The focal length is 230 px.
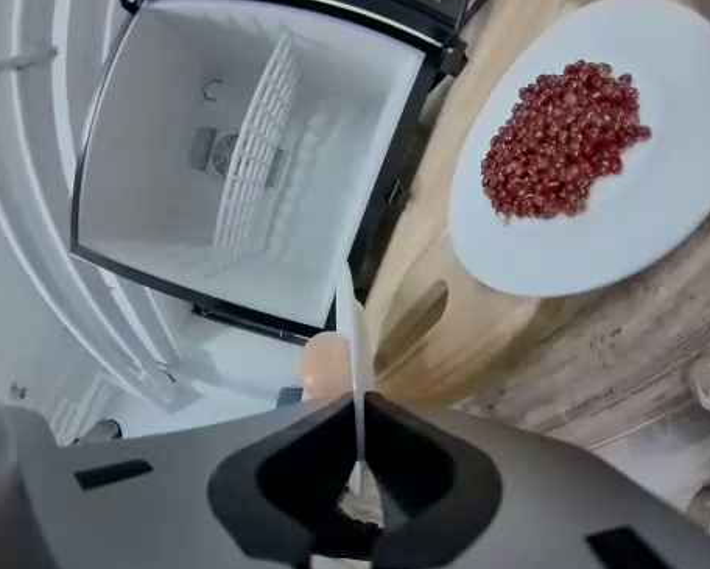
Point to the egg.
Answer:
[323, 362]

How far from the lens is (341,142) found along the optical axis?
0.417 meters

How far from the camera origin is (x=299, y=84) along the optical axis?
35.8cm

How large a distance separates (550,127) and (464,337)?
10.7 cm

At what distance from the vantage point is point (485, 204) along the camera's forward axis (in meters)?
0.112

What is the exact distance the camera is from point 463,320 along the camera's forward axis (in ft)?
0.394

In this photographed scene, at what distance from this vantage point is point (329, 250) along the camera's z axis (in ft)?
1.589

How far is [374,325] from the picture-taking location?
0.265m

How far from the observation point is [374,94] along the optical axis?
337 millimetres

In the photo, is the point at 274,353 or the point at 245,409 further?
the point at 245,409

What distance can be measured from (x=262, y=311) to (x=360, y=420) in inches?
9.43

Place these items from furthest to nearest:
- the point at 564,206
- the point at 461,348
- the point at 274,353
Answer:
1. the point at 274,353
2. the point at 461,348
3. the point at 564,206

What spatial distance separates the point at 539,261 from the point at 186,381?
285.2cm

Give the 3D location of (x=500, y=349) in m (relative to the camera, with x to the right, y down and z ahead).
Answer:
(0.064, 0.029, 0.092)

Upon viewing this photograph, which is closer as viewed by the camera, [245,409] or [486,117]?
[486,117]

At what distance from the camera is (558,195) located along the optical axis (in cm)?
6.5

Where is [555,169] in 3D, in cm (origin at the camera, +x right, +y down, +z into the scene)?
(7.5, -4.3, 6.6)

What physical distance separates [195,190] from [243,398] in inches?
93.97
